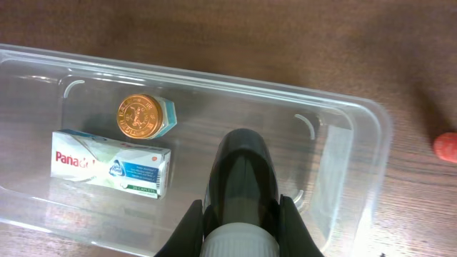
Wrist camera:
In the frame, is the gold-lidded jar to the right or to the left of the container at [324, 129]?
Left
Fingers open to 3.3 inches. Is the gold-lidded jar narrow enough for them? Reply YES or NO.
YES
